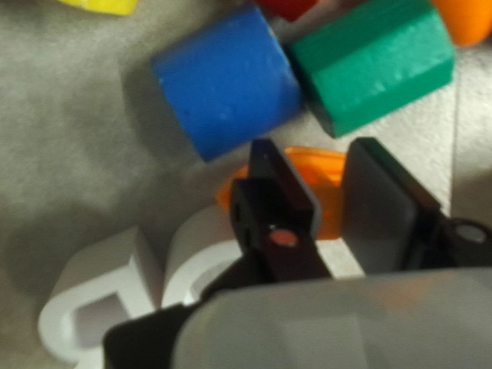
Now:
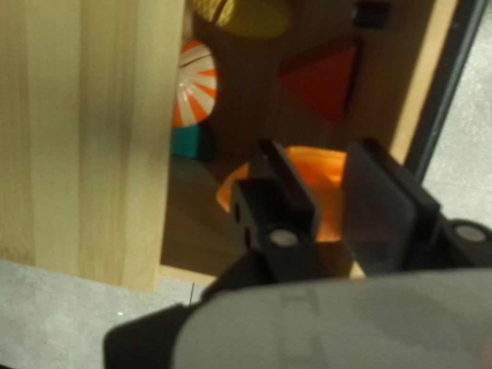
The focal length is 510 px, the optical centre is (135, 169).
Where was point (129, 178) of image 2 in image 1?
out of view
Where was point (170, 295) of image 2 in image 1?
out of view
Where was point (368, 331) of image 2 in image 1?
on the gripper
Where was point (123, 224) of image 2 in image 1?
out of view
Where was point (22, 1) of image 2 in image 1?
out of view
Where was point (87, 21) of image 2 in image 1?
out of view
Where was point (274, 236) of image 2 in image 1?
on the gripper
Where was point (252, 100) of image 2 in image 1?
out of view
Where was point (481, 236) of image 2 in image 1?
on the gripper
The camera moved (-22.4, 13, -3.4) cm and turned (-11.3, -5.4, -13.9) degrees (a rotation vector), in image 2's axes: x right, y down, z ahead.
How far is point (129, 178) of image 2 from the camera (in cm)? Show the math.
Same point in image 1: out of view, so can't triangulate
Depth ≈ 21.1 cm
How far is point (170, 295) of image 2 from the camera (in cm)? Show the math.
Same point in image 1: out of view, so can't triangulate
Depth ≈ 43.3 cm
